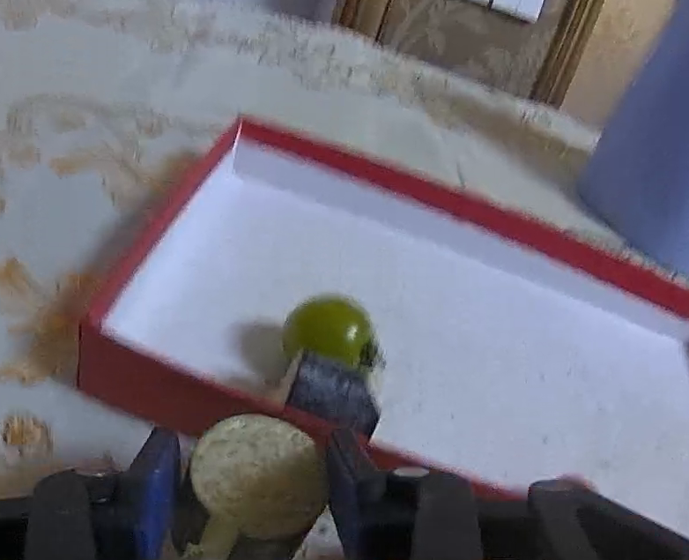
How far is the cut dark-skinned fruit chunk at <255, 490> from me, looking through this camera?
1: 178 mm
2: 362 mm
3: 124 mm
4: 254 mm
3
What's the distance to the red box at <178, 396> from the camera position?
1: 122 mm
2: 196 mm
2
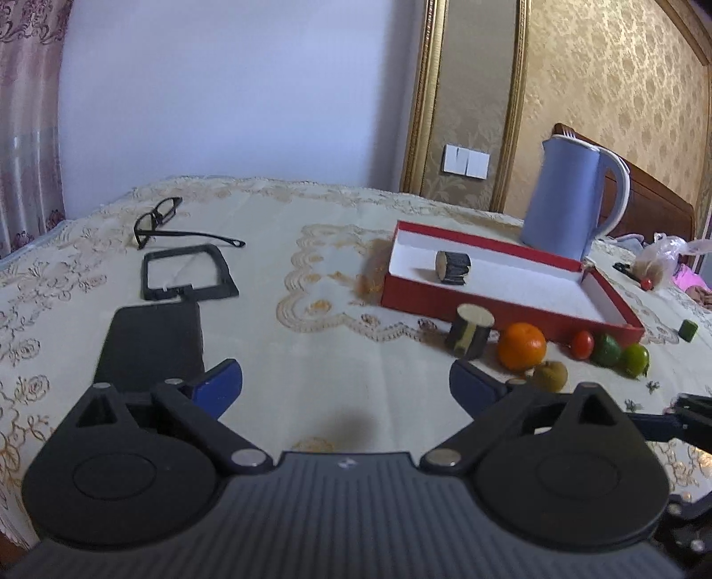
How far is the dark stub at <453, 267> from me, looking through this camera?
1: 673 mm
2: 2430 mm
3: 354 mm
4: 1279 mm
3
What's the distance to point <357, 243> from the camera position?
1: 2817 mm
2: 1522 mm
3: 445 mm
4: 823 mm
3
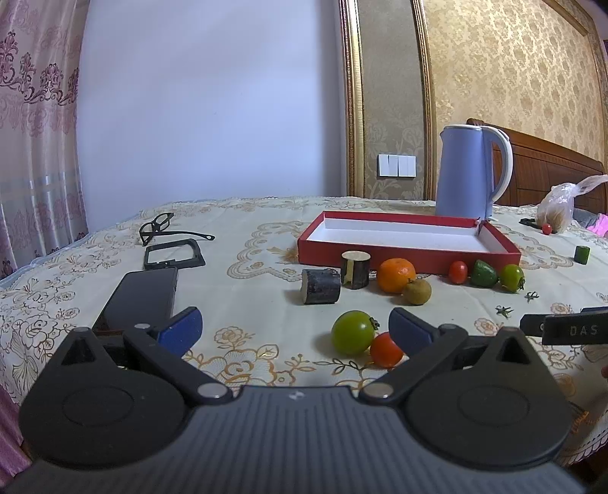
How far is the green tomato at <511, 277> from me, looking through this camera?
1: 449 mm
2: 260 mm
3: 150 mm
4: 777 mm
2
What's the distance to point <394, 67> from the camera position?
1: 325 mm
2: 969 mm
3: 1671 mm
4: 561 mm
2
